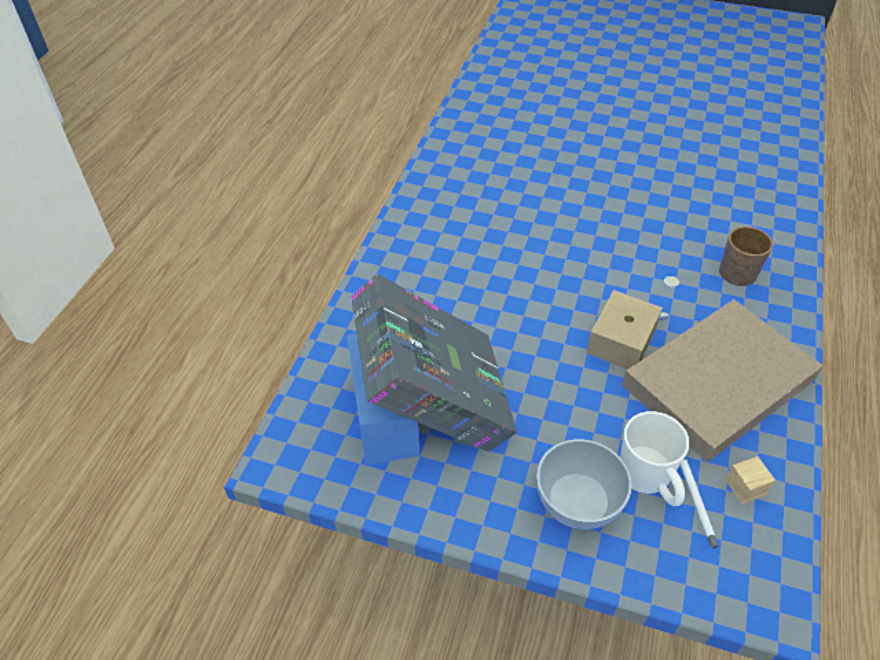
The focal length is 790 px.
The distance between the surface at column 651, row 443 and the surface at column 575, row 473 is 100 millimeters.
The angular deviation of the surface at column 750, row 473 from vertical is 89 deg.
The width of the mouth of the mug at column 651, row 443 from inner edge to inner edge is 66 millimeters.
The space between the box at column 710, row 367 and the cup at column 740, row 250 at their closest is 59 millimeters.
